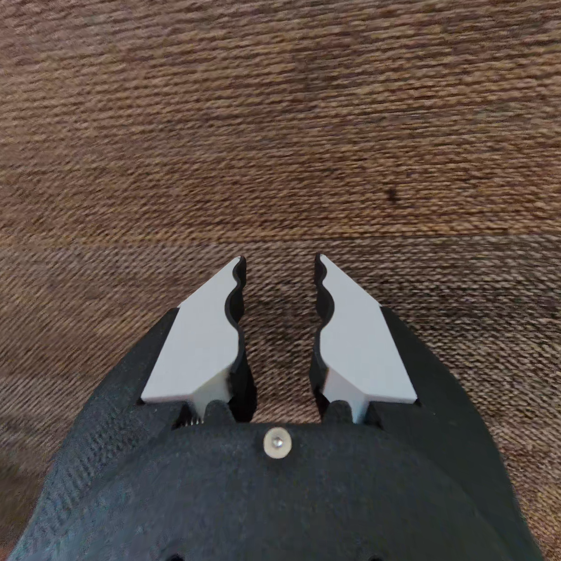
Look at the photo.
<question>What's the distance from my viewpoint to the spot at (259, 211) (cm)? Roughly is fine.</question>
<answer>25 cm</answer>
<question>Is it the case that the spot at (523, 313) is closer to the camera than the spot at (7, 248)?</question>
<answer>Yes</answer>
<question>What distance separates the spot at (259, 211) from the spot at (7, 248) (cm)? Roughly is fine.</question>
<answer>32 cm</answer>
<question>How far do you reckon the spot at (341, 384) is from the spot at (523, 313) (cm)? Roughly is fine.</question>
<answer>29 cm</answer>
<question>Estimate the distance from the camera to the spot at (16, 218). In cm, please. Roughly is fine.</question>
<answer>28 cm</answer>
